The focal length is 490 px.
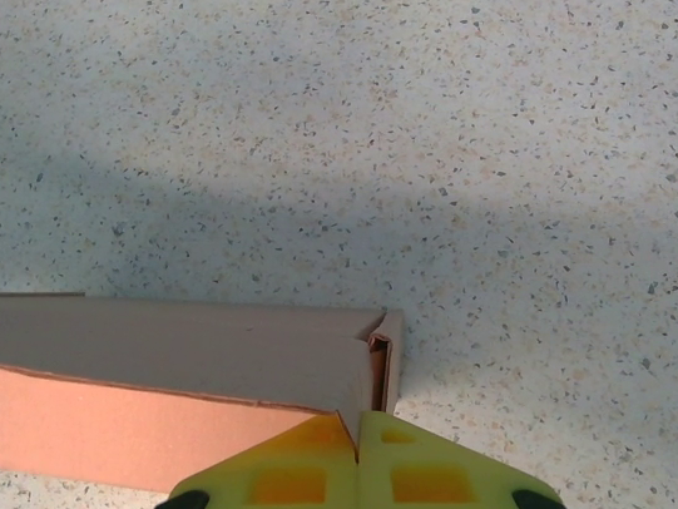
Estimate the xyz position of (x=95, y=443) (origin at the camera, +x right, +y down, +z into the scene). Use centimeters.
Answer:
(-5.3, 4.1, 10.8)

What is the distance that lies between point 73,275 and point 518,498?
25.3 cm

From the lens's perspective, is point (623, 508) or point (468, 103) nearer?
point (623, 508)

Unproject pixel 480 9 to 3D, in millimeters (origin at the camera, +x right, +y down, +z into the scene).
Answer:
(75, -130, 257)

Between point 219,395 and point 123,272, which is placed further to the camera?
point 123,272

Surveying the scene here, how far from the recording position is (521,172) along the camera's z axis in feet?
0.746

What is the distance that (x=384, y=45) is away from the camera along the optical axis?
0.858 ft

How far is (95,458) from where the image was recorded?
0.357 ft

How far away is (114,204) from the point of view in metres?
0.264

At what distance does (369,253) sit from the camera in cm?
23.0

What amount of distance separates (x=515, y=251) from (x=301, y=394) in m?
0.157

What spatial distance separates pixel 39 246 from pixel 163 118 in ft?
0.313

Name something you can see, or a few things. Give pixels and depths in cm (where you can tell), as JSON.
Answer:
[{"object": "paper box", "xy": [137, 390]}, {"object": "table", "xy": [450, 138], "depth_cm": 23.9}]

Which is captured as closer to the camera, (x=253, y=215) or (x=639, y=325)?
(x=639, y=325)

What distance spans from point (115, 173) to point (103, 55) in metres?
0.082

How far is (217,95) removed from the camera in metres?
0.272

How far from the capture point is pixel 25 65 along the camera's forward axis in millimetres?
306

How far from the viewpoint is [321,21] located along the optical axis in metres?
0.274
